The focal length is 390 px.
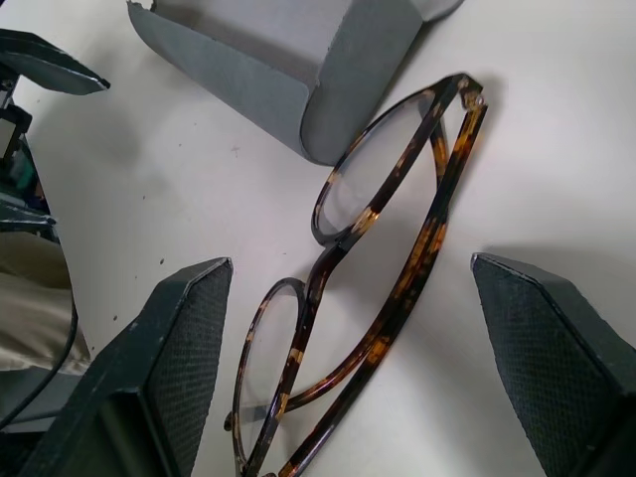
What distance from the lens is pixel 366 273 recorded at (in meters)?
0.122

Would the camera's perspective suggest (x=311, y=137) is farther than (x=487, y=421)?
Yes

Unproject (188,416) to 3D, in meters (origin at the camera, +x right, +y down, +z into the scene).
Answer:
(-0.023, 0.033, 0.071)

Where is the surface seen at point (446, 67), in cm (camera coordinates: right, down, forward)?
(4.3, -5.6, 12.7)

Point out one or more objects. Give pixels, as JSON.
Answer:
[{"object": "glasses", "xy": [378, 258]}]

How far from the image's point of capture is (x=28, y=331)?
0.802 m

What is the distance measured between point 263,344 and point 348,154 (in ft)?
0.239

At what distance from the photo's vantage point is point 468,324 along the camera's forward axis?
10.1 cm

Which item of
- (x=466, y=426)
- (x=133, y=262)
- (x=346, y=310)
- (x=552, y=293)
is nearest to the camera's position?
(x=552, y=293)

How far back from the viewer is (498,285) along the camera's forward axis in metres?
0.086

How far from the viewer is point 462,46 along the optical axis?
12.6 cm

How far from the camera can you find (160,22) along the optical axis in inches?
7.27

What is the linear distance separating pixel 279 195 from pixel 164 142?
3.66 inches

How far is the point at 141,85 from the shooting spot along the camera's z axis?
0.240 meters

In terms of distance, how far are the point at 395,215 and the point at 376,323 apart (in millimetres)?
34

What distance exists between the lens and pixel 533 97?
0.108m

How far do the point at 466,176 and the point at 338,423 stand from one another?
0.079 m
